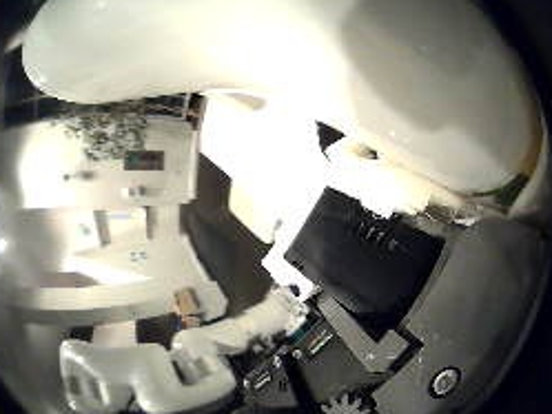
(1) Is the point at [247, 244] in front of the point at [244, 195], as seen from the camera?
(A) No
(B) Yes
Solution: A
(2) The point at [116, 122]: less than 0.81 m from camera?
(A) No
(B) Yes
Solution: A
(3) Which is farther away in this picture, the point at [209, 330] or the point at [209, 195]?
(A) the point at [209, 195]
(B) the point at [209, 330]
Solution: A
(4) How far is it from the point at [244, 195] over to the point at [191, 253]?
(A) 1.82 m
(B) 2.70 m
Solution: B
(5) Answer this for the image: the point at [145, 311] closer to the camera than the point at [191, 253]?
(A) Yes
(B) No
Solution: A
